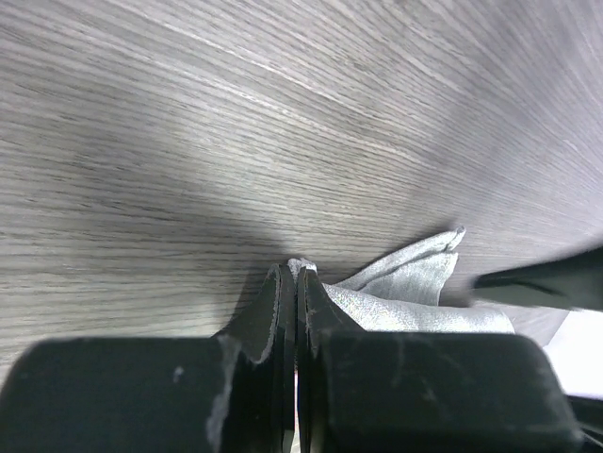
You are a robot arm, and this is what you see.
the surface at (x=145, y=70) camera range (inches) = 3.7
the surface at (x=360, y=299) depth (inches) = 7.2
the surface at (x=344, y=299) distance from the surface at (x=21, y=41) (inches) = 5.7
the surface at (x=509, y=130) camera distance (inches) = 8.8
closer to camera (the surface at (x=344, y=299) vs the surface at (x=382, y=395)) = surface at (x=382, y=395)
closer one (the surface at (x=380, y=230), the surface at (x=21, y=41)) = surface at (x=21, y=41)
